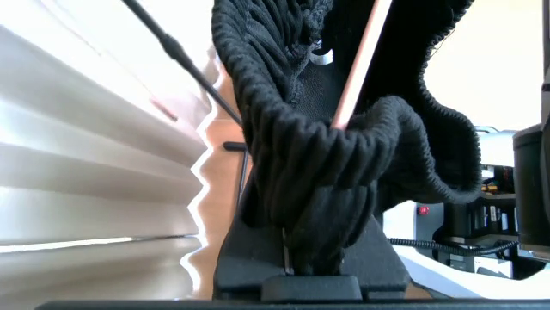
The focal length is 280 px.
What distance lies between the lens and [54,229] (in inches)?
26.24

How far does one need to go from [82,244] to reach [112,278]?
0.170m

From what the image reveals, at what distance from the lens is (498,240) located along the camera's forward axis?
812 millimetres

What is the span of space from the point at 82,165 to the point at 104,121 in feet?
0.435

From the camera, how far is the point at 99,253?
0.793 m

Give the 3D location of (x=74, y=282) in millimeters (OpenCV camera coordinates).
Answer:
(-519, 332, 728)

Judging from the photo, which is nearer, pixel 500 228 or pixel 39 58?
pixel 39 58

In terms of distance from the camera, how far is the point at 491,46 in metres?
1.203

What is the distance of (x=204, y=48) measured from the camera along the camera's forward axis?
116.0cm

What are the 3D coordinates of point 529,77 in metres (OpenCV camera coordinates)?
(1.046, -0.315, 1.125)

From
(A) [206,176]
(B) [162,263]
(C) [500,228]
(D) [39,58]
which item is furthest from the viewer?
(A) [206,176]

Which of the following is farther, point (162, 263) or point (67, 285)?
point (162, 263)

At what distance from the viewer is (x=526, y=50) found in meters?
1.157

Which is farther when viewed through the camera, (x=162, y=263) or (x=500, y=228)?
(x=162, y=263)

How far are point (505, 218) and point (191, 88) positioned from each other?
3.739 ft

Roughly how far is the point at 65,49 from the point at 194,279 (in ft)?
3.426

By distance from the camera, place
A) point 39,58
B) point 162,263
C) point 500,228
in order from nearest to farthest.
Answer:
point 39,58, point 500,228, point 162,263

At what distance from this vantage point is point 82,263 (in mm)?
745

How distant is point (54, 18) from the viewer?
1.976 feet

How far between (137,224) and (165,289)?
1.150 ft

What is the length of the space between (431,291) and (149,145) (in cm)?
104.3

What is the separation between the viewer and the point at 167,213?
3.517 feet

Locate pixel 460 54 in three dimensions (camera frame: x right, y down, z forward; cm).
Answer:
(83.2, -44.6, 122.5)
